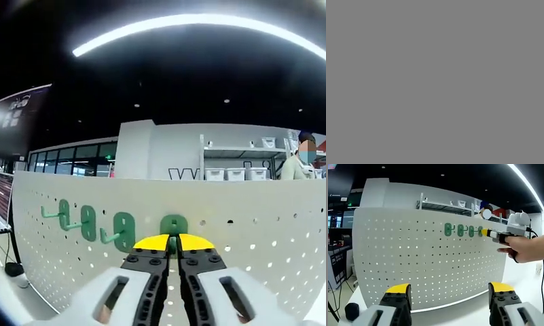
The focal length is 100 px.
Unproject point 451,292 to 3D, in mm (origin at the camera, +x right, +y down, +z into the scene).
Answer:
(59, 193, 368)

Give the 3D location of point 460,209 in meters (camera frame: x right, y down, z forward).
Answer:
(0.703, -1.025, 2.723)

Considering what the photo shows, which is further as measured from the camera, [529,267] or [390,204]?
[390,204]

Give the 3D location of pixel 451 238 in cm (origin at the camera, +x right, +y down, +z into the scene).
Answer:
(5.5, -2.3, 34.0)

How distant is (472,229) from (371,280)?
0.411 metres

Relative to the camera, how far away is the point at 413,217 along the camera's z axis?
0.289m

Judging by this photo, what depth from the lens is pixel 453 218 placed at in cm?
33.3

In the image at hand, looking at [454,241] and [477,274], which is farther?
[477,274]

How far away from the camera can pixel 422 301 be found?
0.328 metres

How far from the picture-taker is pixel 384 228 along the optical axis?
10.41 inches

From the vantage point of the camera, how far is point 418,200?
258.2cm

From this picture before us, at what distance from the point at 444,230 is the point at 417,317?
33.4 cm

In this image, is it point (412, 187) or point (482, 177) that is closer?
point (482, 177)

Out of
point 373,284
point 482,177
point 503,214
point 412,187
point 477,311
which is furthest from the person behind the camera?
point 503,214

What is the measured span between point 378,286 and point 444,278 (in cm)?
23.6

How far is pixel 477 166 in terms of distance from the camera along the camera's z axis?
1.709 meters

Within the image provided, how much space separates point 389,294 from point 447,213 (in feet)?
0.972

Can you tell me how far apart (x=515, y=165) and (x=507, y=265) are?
2.187 metres

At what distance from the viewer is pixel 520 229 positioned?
0.210m

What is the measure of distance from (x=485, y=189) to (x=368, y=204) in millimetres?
3601

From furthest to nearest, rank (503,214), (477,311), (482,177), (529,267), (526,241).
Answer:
1. (503,214)
2. (482,177)
3. (529,267)
4. (477,311)
5. (526,241)

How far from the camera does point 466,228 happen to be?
35.6 cm

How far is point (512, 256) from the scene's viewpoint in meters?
0.262
